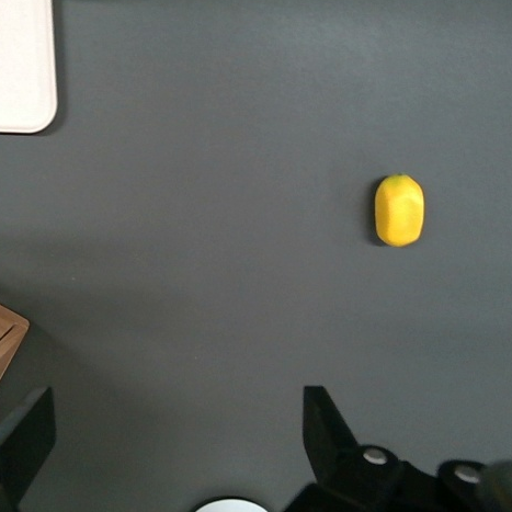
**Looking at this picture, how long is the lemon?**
3.1 inches

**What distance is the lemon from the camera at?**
17.9 inches

